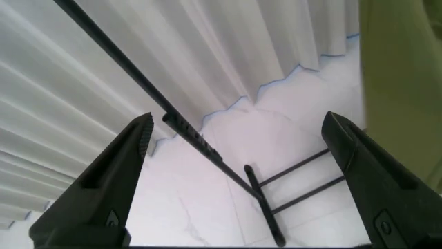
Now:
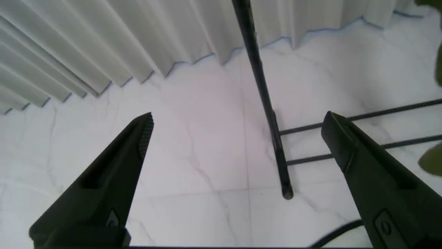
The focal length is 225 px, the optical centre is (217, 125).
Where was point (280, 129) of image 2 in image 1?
[259, 181]
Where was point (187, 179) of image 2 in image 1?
out of view
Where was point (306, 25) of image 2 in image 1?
[257, 84]
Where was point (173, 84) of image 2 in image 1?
[159, 160]
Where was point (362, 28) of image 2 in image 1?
[303, 74]
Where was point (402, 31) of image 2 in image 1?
[334, 69]
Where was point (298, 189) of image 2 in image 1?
[288, 234]
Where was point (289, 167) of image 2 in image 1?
[275, 215]
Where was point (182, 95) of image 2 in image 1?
[169, 169]
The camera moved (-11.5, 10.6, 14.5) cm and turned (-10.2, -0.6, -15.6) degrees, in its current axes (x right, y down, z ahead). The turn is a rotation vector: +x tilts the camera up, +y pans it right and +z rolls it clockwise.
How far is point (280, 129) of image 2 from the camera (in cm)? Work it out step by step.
Match in image 1: (259, 181)
Lens distortion: small
With the camera's turn undone = (259, 181) rotated by (10.2, 0.6, 15.6) degrees = (249, 150)
Disparity in x = 249 - 280 = -31 px
Pixels from centre = 249 - 217 = 32 px
Depth = (focal length * move right - pixels from centre * move ahead) / disparity = (225 * (-11.5) - 32 * 14.5) / (-31) = (-2587.5 - 464) / (-31) = -3051.5 / (-31) = 98.4 cm
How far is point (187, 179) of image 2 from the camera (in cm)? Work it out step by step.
Match in image 1: out of view, so can't triangulate
Depth by eye: about 102.6 cm
